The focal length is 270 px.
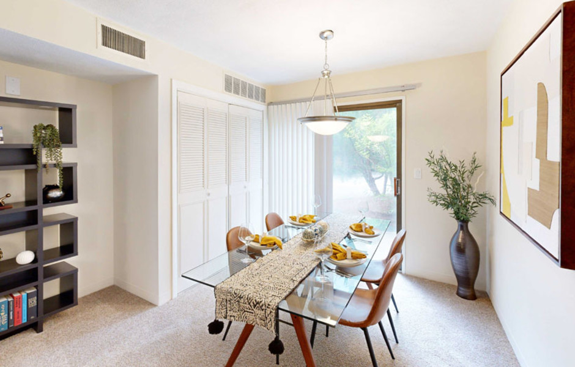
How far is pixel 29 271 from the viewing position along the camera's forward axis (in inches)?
93.7

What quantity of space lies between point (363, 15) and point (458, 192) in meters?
1.94

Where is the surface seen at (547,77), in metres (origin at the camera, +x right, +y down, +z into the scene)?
(1.27, -0.52, 1.33)

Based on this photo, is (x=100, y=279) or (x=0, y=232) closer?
(x=0, y=232)

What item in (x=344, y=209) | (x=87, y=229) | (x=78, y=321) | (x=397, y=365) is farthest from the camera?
(x=344, y=209)

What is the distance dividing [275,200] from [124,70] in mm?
2518

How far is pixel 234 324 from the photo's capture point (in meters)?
2.38

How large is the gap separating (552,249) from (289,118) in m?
3.28

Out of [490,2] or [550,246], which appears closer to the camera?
[550,246]

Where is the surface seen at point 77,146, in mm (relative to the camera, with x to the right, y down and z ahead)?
(-2075, -365, 2684)

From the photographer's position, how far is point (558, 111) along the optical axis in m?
1.20

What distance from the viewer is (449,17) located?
7.36ft

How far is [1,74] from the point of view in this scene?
227 cm

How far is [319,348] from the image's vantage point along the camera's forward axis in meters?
2.05

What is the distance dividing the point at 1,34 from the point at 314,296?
2606 millimetres

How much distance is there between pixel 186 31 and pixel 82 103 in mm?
1372

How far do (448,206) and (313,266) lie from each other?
1886 mm

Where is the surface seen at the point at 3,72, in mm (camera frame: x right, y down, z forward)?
(-2384, -934, 2285)

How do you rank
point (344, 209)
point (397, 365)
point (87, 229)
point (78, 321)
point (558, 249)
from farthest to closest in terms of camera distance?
point (344, 209)
point (87, 229)
point (78, 321)
point (397, 365)
point (558, 249)

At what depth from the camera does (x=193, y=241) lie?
122 inches

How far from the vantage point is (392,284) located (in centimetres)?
164

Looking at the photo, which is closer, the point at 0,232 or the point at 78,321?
the point at 0,232

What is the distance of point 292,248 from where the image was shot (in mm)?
2059
